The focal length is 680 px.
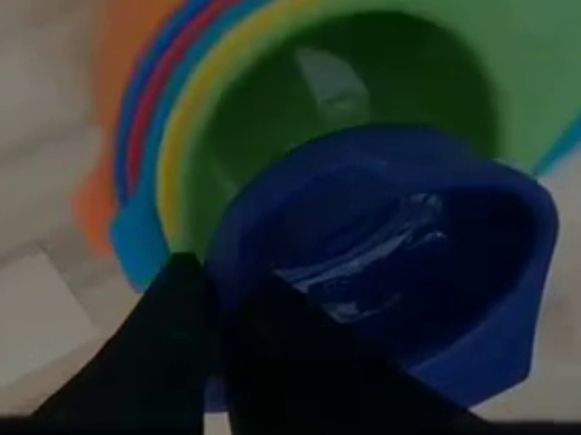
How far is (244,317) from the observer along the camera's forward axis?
0.085 metres

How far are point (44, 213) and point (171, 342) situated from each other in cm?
12.2

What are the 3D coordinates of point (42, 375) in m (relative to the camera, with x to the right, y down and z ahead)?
(-0.081, 0.053, 0.214)

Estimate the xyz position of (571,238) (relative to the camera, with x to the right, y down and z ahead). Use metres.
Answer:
(0.104, 0.007, 0.280)

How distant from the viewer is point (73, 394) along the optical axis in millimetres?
63

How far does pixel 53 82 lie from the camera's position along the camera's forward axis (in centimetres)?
16.2

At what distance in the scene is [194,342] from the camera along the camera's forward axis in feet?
0.248

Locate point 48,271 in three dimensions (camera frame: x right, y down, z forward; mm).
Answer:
(-72, 16, 193)

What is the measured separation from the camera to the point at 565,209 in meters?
0.268

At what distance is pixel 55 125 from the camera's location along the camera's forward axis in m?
0.168

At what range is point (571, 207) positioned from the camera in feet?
0.884

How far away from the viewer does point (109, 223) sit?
0.190 meters

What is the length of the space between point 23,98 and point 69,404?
12.1cm

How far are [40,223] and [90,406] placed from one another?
0.443ft

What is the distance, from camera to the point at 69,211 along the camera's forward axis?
184 millimetres
